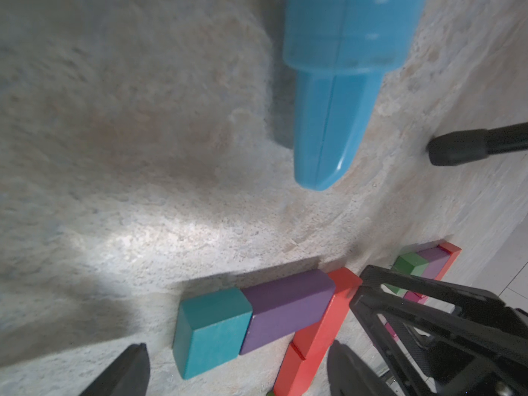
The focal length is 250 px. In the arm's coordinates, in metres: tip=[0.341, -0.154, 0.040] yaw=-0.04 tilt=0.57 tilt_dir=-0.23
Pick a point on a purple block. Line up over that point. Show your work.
Purple block: at (286, 305)
Spot straight below the gripper: (225, 326)
Offset right in the picture ≈ 0.033 m
Offset up in the picture ≈ -0.009 m, after correcting for the viewing angle (in raw pixels, the point is above the landing spot)
Picture right, in the arm's axes = (cos(yaw), sin(yaw)) = (cos(-0.04), sin(-0.04)) = (0.999, -0.040)
Picture up, in the arm's axes = (-sin(yaw), cos(yaw)) = (0.040, 0.999)
Move = offset right * picture right + offset up * picture up = 0.033 * (0.999, -0.040) + (-0.009) * (0.040, 0.999) = (0.033, -0.010) m
New position = tip + move = (0.341, -0.154) + (0.033, -0.010) = (0.374, -0.164) m
Length of the move = sqrt(0.033^2 + (-0.010)^2) = 0.034 m
Already lined up (within 0.02 m)? 0.034 >= 0.02, so no
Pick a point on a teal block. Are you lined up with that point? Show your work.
Teal block: at (213, 333)
Spot straight below the gripper: (225, 326)
Offset right in the picture ≈ -0.005 m
Offset up in the picture ≈ 0.000 m
Picture right, in the arm's axes = (cos(yaw), sin(yaw)) = (cos(-0.04), sin(-0.04)) = (0.999, -0.040)
Picture up, in the arm's axes = (-sin(yaw), cos(yaw)) = (0.040, 0.999)
Move = offset right * picture right + offset up * picture up = -0.005 * (0.999, -0.040) + 0.000 * (0.040, 0.999) = (-0.005, 0.000) m
New position = tip + move = (0.341, -0.154) + (-0.005, 0.000) = (0.336, -0.154) m
Length of the move = sqrt((-0.005)^2 + 0.000^2) = 0.005 m
Lined up (within 0.02 m)? 0.005 < 0.02, so yes
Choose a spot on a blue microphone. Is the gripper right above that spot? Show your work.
Blue microphone: at (333, 110)
Spot straight below the gripper: (225, 326)
Offset right in the picture ≈ 0.031 m
Offset up in the picture ≈ 0.077 m
Picture right, in the arm's axes = (cos(yaw), sin(yaw)) = (cos(-0.04), sin(-0.04)) = (0.999, -0.040)
Picture up, in the arm's axes = (-sin(yaw), cos(yaw)) = (0.040, 0.999)
Move = offset right * picture right + offset up * picture up = 0.031 * (0.999, -0.040) + 0.077 * (0.040, 0.999) = (0.034, 0.076) m
New position = tip + move = (0.341, -0.154) + (0.034, 0.076) = (0.375, -0.078) m
Length of the move = sqrt(0.034^2 + 0.076^2) = 0.083 m
Lined up (within 0.02 m)? 0.083 >= 0.02, so no
